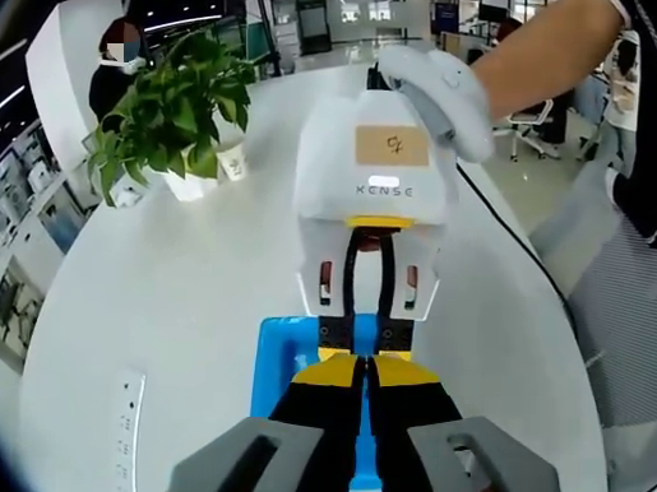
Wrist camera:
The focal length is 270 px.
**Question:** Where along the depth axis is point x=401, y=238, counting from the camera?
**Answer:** 6.0 in

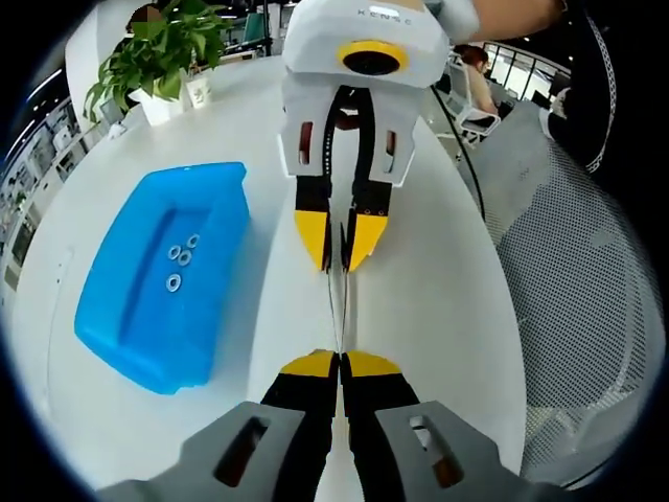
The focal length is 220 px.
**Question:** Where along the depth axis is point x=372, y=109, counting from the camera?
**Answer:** 4.3 in

